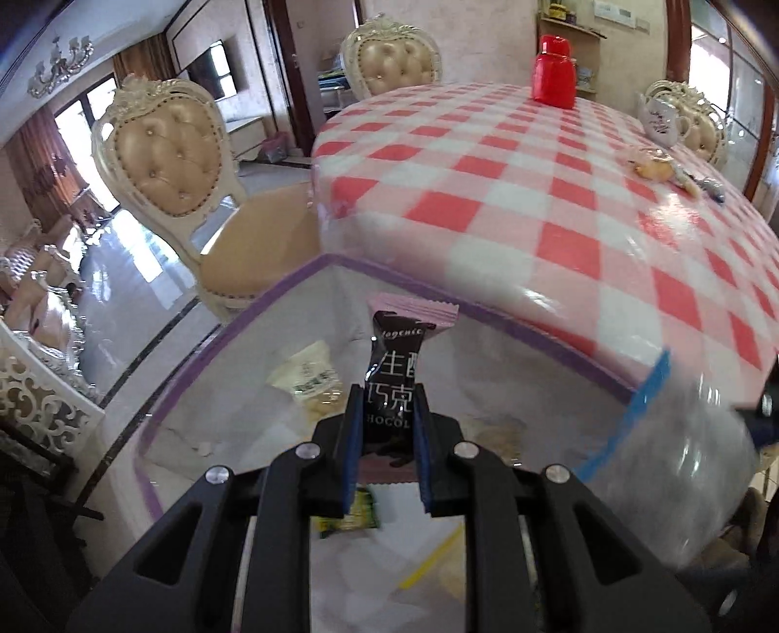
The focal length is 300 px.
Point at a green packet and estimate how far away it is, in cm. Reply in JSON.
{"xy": [361, 517], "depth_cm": 20.0}
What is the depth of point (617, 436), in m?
0.15
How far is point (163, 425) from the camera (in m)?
0.18
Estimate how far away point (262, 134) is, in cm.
239.9
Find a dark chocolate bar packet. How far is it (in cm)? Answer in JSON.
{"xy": [388, 422], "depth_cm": 10.8}
